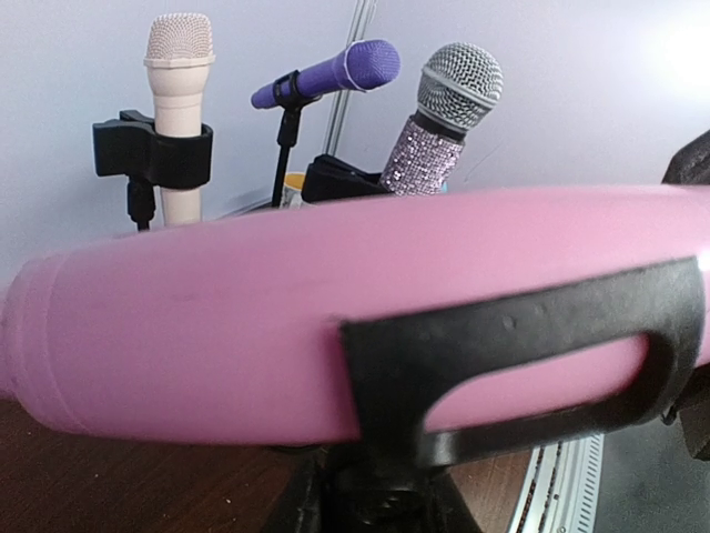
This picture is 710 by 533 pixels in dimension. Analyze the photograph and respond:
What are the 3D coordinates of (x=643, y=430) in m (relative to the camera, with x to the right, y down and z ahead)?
(0.523, 0.286, 0.526)

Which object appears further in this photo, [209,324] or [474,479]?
[474,479]

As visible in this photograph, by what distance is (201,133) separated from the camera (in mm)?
240

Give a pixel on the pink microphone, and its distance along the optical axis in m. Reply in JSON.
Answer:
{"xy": [222, 333], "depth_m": 0.061}

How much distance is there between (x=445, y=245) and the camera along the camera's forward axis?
60 mm

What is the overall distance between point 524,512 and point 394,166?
1.445 feet

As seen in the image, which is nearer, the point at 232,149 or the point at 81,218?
the point at 81,218

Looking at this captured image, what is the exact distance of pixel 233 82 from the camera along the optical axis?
2.010 feet

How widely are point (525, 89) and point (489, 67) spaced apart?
658 millimetres

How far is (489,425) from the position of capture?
67 mm

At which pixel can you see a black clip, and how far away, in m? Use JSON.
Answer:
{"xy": [499, 366], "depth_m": 0.060}

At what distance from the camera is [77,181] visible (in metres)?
0.438

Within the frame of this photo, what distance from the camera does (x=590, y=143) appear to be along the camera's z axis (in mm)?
677

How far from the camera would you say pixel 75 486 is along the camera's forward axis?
0.896 feet

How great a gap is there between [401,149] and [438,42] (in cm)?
71.7

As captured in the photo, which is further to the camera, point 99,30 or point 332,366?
point 99,30

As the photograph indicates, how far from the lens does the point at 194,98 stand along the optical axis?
213 millimetres

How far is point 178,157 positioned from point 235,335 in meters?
0.217

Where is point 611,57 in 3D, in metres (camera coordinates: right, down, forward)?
(0.514, -0.459, 0.568)
